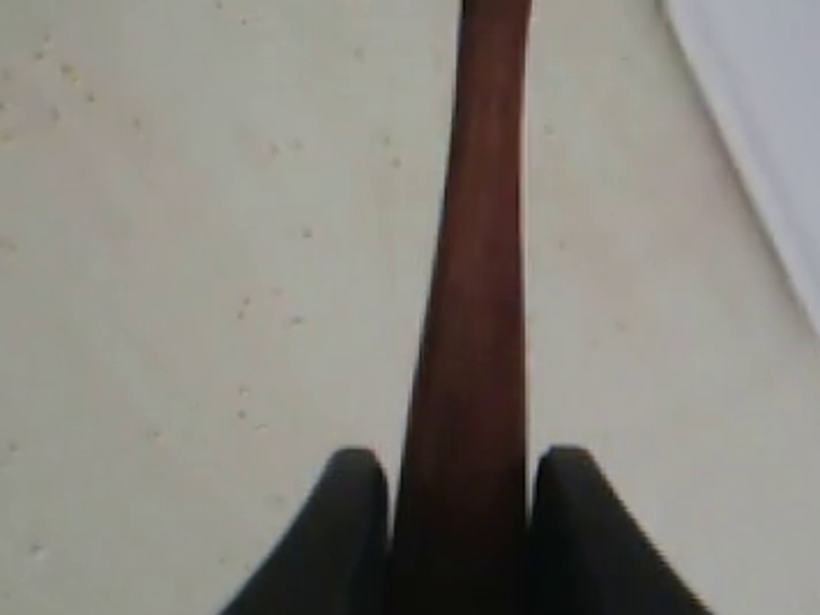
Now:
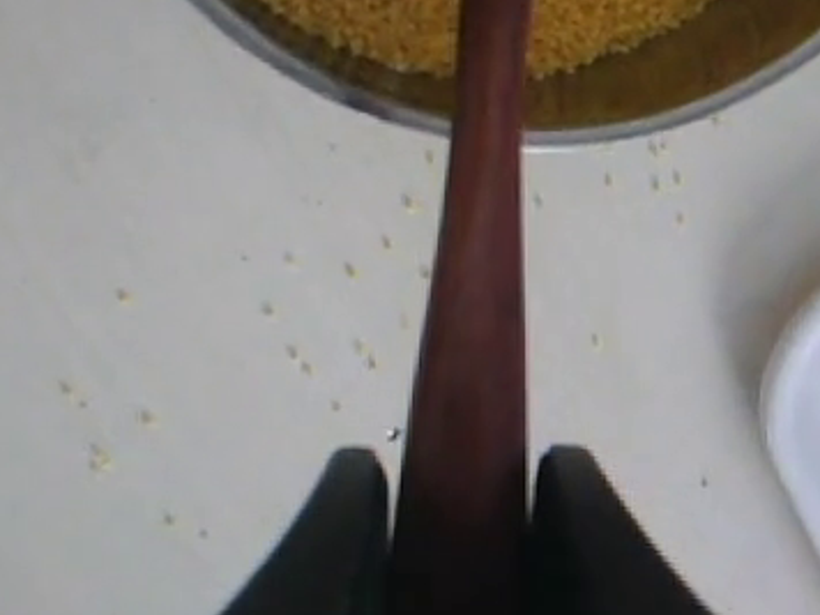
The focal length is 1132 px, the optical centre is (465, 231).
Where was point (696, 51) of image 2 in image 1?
out of view
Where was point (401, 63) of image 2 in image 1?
out of view
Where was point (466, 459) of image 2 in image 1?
moved
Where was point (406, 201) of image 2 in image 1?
out of view
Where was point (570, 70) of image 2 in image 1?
out of view
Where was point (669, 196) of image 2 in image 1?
out of view
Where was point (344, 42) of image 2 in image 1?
out of view
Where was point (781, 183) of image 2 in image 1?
out of view
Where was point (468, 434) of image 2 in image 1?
moved
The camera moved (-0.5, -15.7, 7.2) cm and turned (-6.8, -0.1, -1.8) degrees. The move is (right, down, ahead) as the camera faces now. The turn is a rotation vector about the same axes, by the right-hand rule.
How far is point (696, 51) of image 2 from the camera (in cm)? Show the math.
Same point in image 1: out of view, so can't triangulate
Depth ≈ 16.9 cm
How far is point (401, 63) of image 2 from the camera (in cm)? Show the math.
Same point in image 1: out of view, so can't triangulate
Depth ≈ 15.8 cm
